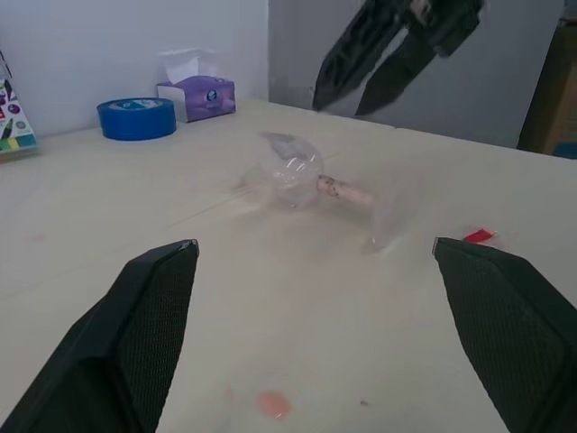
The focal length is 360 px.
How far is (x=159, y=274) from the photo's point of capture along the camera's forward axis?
0.076 metres

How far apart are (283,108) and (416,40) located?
0.555 meters

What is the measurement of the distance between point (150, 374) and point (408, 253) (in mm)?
244

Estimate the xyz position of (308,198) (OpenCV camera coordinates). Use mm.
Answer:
(20, -18, 350)

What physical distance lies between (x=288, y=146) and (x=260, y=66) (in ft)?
1.928

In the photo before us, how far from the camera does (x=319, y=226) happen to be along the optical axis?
316mm

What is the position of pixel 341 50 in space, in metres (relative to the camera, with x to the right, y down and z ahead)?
(0.030, -0.096, 0.202)

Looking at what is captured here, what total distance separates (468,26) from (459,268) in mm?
187

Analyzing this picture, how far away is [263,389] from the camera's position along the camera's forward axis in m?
0.178

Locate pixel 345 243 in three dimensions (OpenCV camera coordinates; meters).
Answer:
(0.047, 0.021, 0.294)

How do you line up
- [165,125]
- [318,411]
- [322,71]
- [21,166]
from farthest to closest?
[165,125], [21,166], [322,71], [318,411]

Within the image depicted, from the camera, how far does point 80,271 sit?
263 mm

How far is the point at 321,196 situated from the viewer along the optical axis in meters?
0.368

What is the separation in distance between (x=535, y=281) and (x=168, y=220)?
0.307 m

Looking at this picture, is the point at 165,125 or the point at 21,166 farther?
the point at 165,125

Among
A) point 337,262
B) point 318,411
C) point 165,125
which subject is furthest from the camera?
point 165,125

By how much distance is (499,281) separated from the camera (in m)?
0.073

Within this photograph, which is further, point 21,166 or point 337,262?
point 21,166

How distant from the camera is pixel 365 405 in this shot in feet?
0.549

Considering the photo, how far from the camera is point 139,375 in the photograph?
0.065 meters

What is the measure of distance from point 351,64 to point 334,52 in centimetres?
1.3

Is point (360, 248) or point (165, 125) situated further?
point (165, 125)

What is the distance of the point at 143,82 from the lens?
654 millimetres
